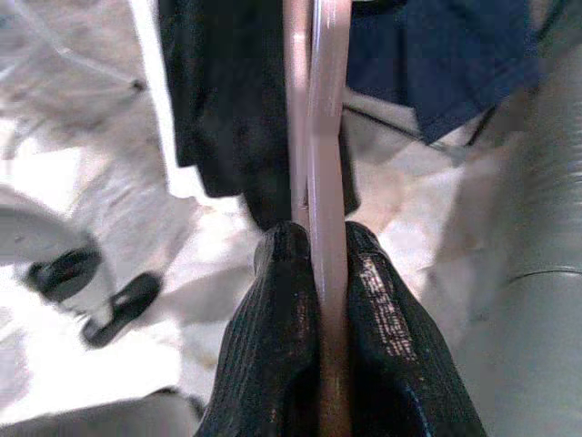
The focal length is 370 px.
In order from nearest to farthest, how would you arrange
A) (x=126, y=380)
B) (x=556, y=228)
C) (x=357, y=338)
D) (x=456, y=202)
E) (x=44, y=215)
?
(x=357, y=338)
(x=44, y=215)
(x=556, y=228)
(x=126, y=380)
(x=456, y=202)

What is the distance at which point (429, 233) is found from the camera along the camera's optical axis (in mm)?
876

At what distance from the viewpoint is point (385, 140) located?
98.9 centimetres

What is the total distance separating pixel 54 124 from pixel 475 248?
3.803 feet

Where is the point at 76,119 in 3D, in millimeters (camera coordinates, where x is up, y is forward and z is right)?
(267, 1019, -604)

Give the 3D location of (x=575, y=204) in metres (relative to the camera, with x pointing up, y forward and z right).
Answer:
(0.014, 0.495, 0.387)

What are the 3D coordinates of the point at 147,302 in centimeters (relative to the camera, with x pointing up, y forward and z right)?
(-18.5, 76.4, -30.2)

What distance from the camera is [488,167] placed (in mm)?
947

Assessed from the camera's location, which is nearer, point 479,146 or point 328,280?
point 328,280

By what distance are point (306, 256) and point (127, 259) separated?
853 mm

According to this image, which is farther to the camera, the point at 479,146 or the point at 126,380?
the point at 479,146

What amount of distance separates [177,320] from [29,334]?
301 millimetres

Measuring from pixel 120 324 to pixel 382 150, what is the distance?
0.746 metres

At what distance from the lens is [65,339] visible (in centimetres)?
74.4

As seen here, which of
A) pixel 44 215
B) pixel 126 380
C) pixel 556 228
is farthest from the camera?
pixel 126 380

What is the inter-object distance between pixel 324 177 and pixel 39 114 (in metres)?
1.231

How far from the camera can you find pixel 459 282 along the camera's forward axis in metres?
0.835

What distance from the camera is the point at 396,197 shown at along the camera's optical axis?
91.5 centimetres

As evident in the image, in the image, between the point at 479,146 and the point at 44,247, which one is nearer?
the point at 44,247

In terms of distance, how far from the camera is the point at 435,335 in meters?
0.061

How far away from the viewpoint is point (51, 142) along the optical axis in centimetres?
98.4

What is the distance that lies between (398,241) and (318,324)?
844 millimetres

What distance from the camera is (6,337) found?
742mm
